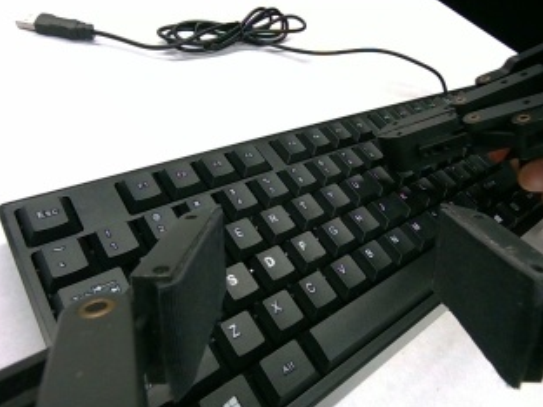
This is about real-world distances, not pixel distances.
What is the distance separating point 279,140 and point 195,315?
145mm

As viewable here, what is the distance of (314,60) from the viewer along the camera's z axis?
336 mm

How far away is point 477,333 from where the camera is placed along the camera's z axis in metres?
0.081

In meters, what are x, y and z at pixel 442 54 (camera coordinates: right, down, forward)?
(0.204, -0.177, 0.433)

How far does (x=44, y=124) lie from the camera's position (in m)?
0.209

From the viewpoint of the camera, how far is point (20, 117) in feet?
0.685

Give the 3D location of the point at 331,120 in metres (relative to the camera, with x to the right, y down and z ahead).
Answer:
(0.039, -0.053, 0.240)

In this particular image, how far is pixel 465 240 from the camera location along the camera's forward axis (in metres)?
0.084

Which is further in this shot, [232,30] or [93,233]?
[232,30]

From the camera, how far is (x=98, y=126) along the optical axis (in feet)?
0.715

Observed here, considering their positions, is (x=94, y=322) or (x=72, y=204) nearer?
(x=94, y=322)

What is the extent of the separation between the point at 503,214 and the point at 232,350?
0.188 m

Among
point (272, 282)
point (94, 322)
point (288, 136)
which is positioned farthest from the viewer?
point (288, 136)

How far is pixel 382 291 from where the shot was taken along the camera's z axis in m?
0.166

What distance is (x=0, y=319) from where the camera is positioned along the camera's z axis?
143 millimetres

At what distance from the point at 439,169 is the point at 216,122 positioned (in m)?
0.147

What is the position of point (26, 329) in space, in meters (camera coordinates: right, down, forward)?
(-0.088, 0.046, 0.142)

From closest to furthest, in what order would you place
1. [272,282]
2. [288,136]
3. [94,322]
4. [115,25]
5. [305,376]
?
[94,322] < [305,376] < [272,282] < [288,136] < [115,25]

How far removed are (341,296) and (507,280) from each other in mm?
97

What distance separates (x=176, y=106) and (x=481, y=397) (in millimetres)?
231

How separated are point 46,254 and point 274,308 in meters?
0.085

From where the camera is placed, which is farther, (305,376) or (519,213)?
(519,213)

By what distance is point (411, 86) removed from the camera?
1.152 ft
